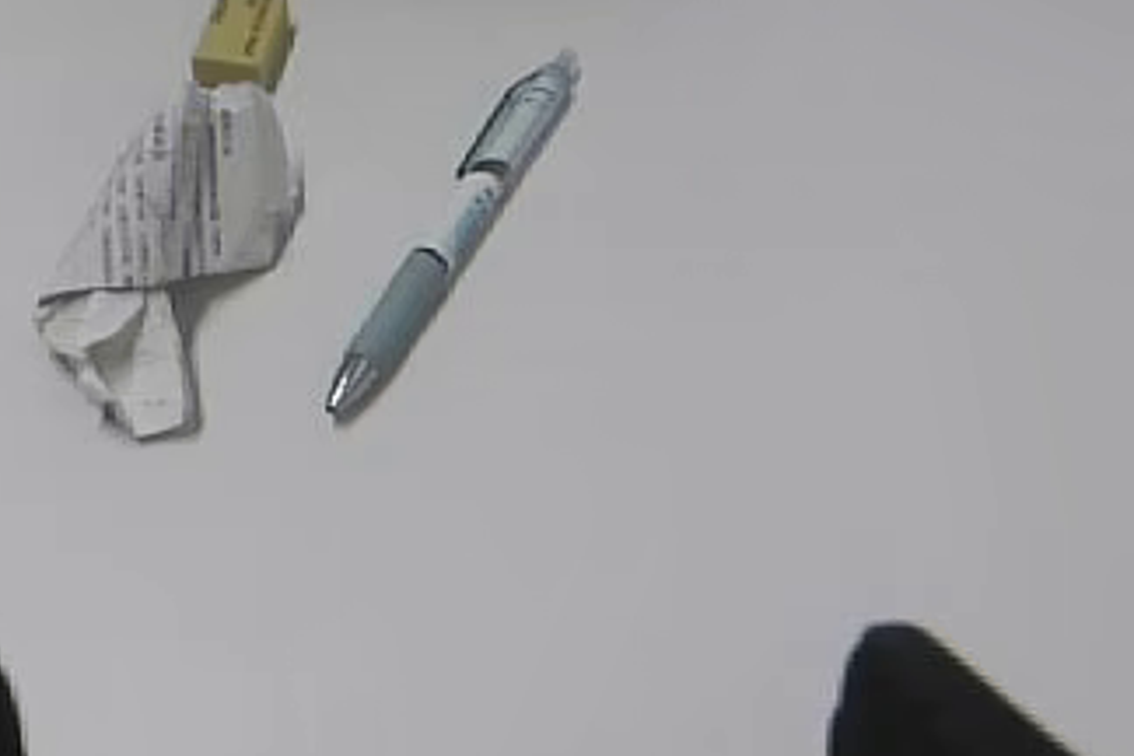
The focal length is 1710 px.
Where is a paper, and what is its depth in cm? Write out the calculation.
Position in the image: (204, 194)
Edge pixels: (94, 404), (259, 88)
Apparent size = sqrt((259 - 94)^2 + (404 - 88)^2) = 356 px
Real size ≈ 9.4 cm
Depth = focal length * real size / apparent size = 1710 * 9.4 / 356 = 45.2 cm
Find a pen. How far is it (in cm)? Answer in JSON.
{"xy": [530, 113], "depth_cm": 47.4}
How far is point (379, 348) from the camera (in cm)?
42.0
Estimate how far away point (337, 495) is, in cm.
40.2
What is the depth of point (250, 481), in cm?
40.5
